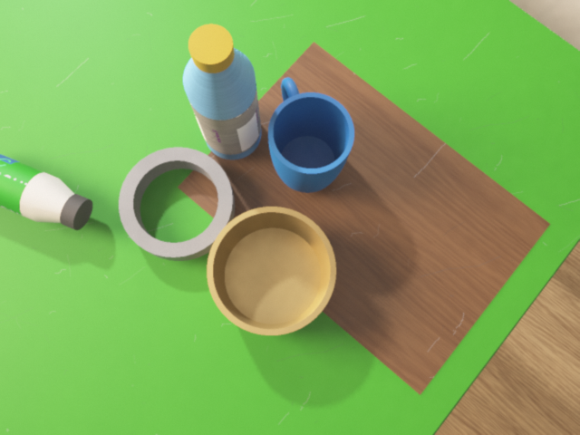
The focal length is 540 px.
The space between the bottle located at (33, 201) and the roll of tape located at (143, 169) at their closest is 0.026m.
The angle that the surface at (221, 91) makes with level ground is 66 degrees.
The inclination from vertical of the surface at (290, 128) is 5 degrees.
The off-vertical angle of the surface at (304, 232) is 8 degrees.
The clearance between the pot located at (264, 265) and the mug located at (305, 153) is 0.025m.
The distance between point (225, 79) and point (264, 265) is 0.176m.
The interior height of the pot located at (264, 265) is 0.042m.
